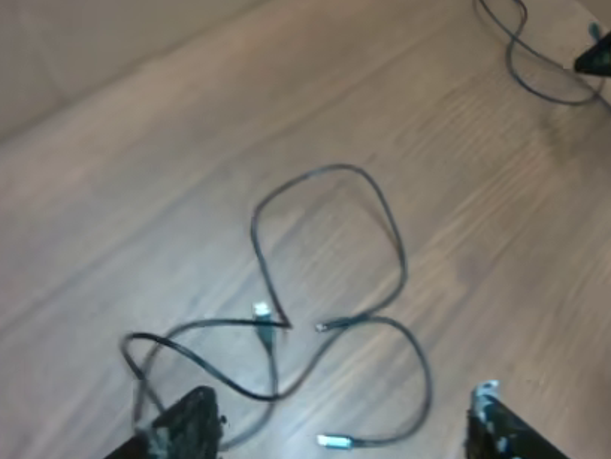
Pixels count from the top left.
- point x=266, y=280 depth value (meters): 0.511
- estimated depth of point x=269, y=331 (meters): 0.490
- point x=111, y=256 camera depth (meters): 0.497
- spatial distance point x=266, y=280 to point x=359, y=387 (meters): 0.145
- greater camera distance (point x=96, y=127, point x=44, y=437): point x=96, y=127
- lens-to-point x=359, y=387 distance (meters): 0.481
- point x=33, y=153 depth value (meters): 0.528
